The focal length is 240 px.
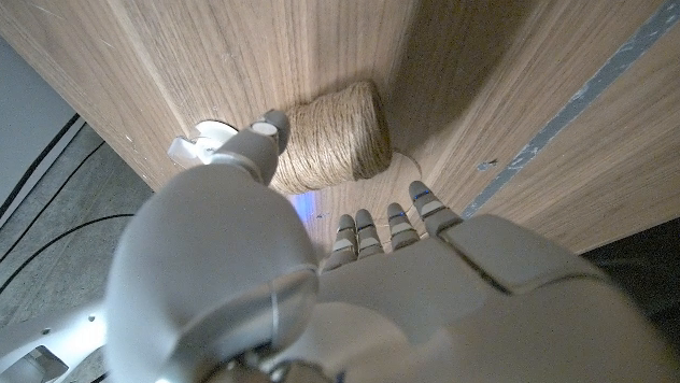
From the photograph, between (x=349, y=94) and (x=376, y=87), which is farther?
(x=376, y=87)

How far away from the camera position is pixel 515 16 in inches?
6.26

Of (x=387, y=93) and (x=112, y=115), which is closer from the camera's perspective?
(x=387, y=93)

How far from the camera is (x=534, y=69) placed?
185mm

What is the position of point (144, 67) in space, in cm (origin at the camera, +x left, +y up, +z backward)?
(16.5, 9.6, -20.1)

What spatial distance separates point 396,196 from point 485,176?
106 millimetres

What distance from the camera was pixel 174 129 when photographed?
25.7 cm

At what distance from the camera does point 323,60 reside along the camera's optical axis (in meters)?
0.188

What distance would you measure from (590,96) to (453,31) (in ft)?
0.430

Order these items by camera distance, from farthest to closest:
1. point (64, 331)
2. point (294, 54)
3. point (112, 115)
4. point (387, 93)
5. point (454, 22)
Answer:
point (64, 331)
point (112, 115)
point (387, 93)
point (294, 54)
point (454, 22)

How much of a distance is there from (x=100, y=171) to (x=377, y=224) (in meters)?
1.130

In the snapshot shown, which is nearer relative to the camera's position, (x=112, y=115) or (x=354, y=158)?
(x=354, y=158)

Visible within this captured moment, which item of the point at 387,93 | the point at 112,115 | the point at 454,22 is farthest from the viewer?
the point at 112,115

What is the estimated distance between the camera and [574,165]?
26.2 centimetres

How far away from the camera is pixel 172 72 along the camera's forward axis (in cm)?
20.3

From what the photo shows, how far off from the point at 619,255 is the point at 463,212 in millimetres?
275

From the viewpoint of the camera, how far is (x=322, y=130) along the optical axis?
0.175 m

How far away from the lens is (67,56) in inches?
7.75

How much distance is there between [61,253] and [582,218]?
1340 mm

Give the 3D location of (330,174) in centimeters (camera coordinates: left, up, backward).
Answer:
(0.7, 1.2, -19.0)

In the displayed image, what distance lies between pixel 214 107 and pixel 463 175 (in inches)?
10.98

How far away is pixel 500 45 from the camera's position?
0.567 ft

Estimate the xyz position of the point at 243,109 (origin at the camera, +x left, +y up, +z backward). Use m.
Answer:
(0.092, 0.072, -0.229)
